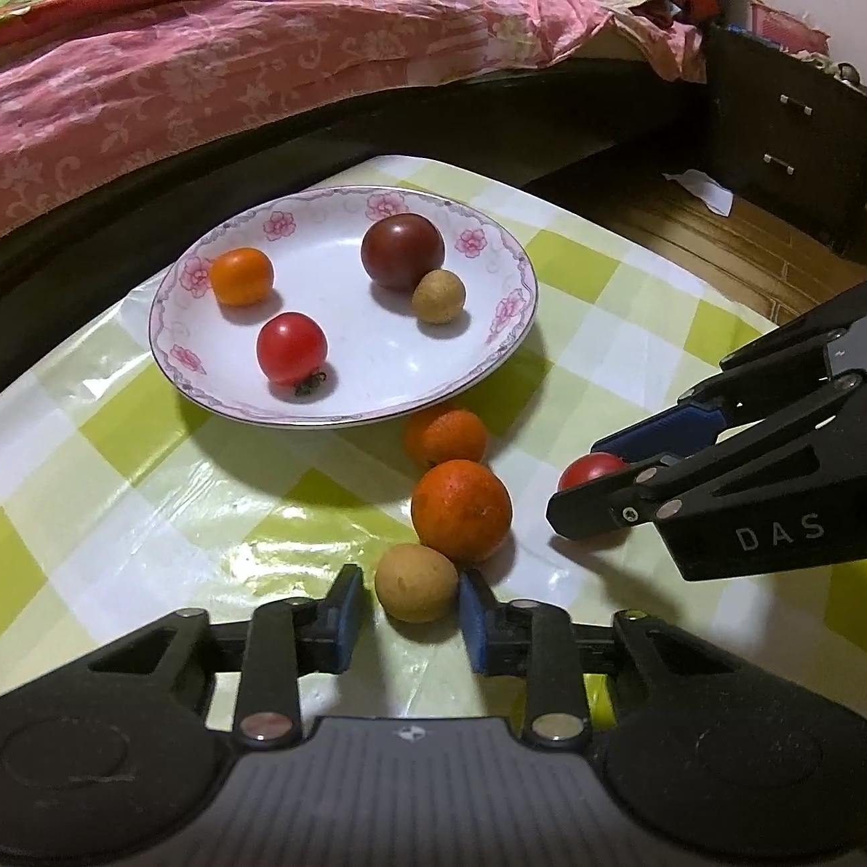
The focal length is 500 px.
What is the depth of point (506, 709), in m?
0.143
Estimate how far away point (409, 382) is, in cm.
21.1
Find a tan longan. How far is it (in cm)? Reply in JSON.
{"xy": [415, 582], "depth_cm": 14.8}
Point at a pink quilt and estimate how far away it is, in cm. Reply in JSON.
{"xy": [141, 121], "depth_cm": 20.1}
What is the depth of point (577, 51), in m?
0.451
